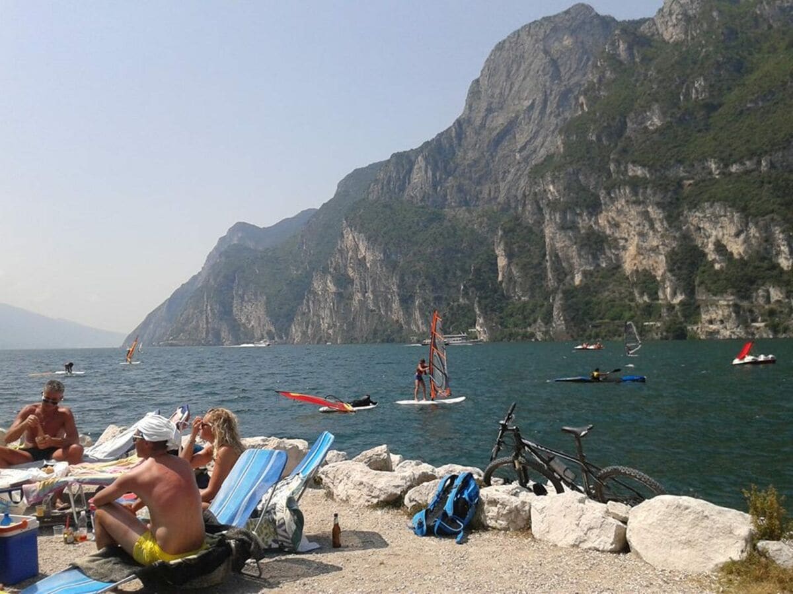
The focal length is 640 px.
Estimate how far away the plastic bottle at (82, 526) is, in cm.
716.4
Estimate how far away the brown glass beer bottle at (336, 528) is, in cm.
668.4
